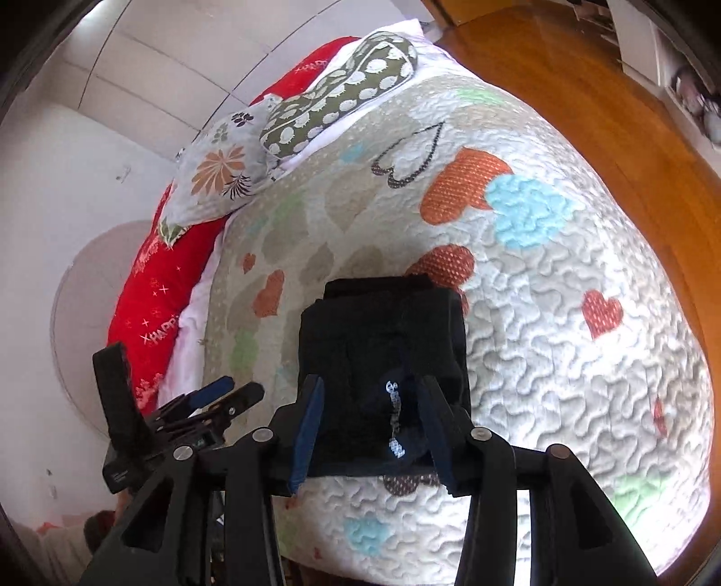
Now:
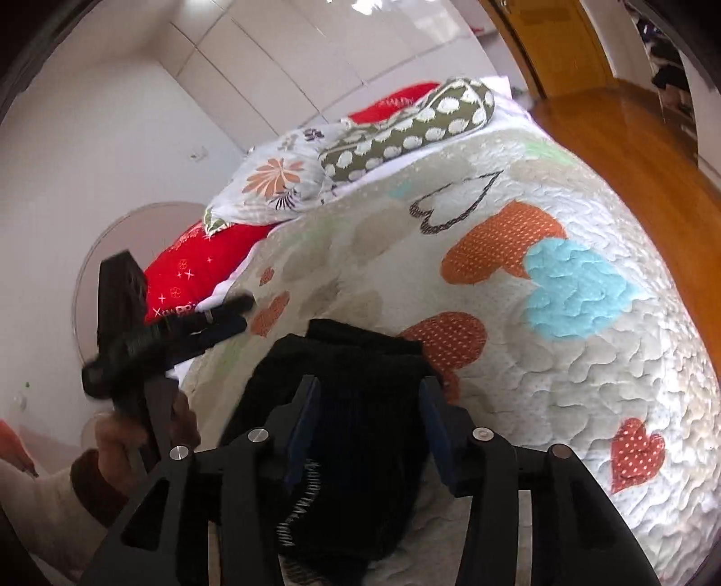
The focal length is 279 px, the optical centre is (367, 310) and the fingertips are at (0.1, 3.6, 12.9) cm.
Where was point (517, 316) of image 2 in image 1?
[491, 238]
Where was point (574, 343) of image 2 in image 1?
[537, 248]
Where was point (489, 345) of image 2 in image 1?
[477, 263]
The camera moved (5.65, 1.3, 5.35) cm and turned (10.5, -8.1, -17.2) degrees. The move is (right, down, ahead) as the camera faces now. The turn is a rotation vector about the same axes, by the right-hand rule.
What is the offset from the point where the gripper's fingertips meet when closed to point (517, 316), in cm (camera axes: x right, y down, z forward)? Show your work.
In image 1: (491, 238)
Lens distortion: too large to triangulate
Depth ~ 17.5 cm
Right of the camera ~ 10.5 cm
Down from the camera ~ 0.4 cm
From the fingertips = (right, down, depth) - fingertips = (10.5, 0.4, 17.5) - (0.1, 3.6, 12.9) = (10.4, -3.2, 4.6) cm
Between the fingers? no
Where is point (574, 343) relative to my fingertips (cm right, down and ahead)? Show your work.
In image 1: (537, 248)
Lens distortion: large, but it mostly cancels out here
With the camera's turn undone = (537, 248) rotated by (-10.5, 8.1, 17.2) degrees = (599, 360)
Shift in x = 599 - 574 = 25 px
Pixels from centre = 599 - 367 = 232 px
Depth = (focal length * move right - pixels from centre * move ahead) / shift = (279 * 5.65 - 232 * 5.35) / 25 = (1576.35 - 1241.2) / 25 = 335.15 / 25 = 13.4 cm
Right of the camera ~ 12.5 cm
Down from the camera ~ 2.0 cm
From the fingertips = (right, down, depth) - fingertips = (12.5, 2.0, 13.4) - (0.1, 3.6, 12.9) = (12.4, -1.6, 0.5) cm
Between the fingers? no
